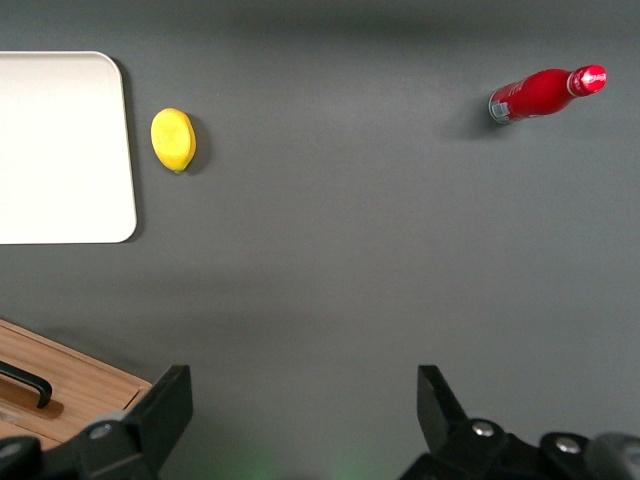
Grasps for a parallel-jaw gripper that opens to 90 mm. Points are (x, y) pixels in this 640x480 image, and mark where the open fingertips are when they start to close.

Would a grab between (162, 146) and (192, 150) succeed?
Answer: No

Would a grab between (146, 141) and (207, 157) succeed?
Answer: Yes

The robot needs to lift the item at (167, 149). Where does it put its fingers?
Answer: [[180, 107], [182, 171]]

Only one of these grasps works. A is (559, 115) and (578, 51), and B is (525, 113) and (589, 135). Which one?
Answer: A

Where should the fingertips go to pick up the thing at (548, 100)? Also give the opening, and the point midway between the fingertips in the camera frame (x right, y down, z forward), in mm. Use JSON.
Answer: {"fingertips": [[555, 65], [581, 109]], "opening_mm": 58, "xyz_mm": [272, -170, 425]}

